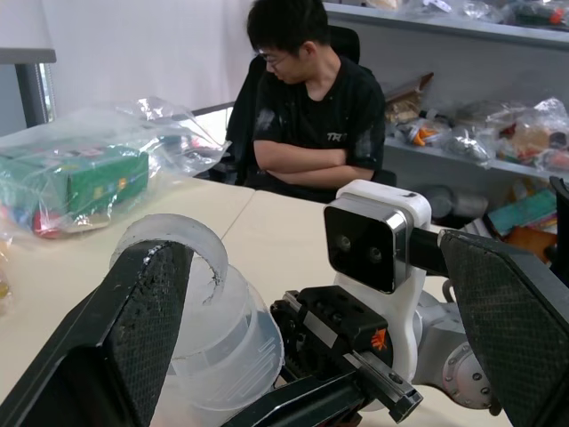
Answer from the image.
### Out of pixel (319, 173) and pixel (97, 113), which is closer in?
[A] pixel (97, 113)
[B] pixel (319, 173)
[A] pixel (97, 113)

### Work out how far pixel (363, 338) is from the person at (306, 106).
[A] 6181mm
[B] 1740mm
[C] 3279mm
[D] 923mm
[D] 923mm

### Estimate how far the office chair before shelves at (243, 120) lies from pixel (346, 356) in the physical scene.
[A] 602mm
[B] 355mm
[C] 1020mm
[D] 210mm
[C] 1020mm

